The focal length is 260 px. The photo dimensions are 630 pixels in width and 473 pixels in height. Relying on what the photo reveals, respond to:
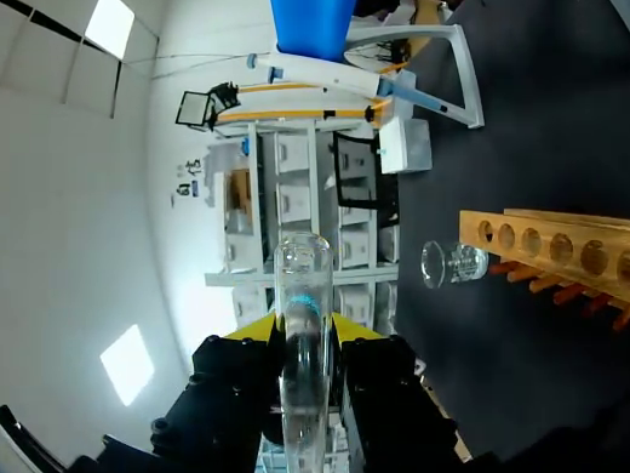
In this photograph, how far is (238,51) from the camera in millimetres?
1962

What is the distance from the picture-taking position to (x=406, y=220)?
0.60m

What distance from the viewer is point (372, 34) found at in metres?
0.24

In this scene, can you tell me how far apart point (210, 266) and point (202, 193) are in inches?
28.20

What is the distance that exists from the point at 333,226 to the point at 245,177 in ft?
2.77

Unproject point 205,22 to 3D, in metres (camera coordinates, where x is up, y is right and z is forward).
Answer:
(2.317, -1.179, 1.857)

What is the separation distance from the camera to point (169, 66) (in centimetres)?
194.1

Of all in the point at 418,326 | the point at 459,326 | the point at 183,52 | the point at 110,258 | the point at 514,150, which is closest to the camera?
the point at 514,150

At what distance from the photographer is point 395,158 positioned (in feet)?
1.53

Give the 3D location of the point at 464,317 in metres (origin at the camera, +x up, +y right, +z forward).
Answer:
(-0.132, 0.242, 0.348)

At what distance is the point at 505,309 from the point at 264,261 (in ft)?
6.41

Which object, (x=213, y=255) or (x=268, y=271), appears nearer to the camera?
(x=268, y=271)

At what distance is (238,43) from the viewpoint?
6.371 feet

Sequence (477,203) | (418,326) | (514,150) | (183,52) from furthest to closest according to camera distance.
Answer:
(183,52), (418,326), (477,203), (514,150)

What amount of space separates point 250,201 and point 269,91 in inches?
43.11

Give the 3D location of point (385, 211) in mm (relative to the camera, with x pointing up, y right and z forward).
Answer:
(154, 448, 1571)

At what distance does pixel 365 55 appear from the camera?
198.6 centimetres

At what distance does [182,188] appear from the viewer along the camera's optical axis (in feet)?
7.29

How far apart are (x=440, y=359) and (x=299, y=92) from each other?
2276mm

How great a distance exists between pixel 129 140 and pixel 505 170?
103.80 inches

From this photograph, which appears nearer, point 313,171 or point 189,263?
point 313,171

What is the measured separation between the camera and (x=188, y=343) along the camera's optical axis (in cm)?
254.7

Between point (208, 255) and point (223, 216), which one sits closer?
point (223, 216)
